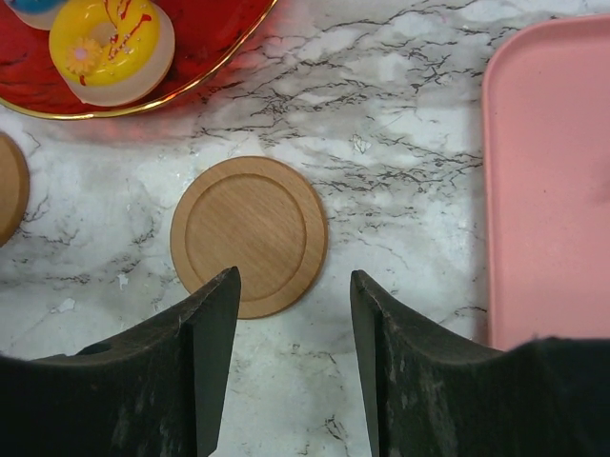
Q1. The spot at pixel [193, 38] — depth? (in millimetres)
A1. 224 mm.

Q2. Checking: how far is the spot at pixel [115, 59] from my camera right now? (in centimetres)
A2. 19.2 cm.

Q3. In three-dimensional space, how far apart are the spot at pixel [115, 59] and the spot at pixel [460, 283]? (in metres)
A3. 0.212 m.

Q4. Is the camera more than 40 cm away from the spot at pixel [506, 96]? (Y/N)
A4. N.

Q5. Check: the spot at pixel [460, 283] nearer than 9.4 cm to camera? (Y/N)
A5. N.

